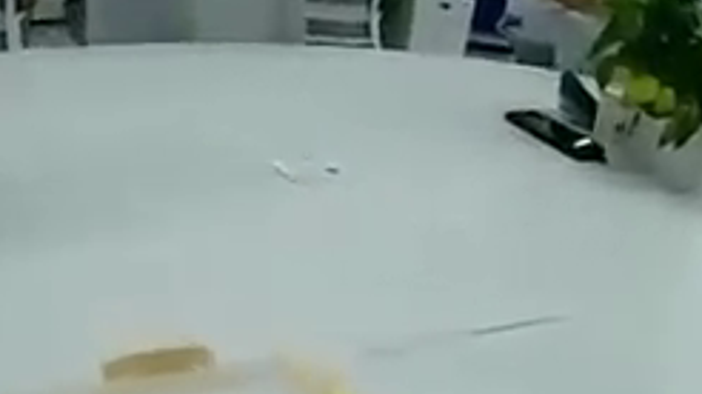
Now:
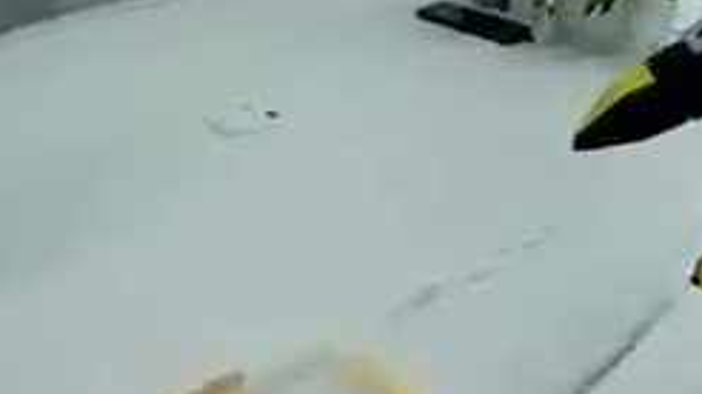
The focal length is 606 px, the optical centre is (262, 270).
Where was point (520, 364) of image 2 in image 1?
out of view
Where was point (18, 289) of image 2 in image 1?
[64, 250]
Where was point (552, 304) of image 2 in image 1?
[519, 381]
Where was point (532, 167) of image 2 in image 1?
[552, 266]
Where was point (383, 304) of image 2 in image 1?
[363, 340]
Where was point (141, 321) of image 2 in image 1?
[154, 299]
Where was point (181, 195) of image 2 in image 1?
[227, 214]
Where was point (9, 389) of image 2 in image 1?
[28, 320]
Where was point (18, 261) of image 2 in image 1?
[73, 229]
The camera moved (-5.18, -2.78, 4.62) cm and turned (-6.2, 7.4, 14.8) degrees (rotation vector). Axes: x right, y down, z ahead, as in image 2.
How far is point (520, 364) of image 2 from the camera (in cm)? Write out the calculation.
Same point in image 1: out of view, so can't triangulate
Depth ≈ 30.7 cm
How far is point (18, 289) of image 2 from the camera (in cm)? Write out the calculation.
Same point in image 1: (64, 250)
Lens distortion: too large to triangulate
Depth ≈ 37.2 cm
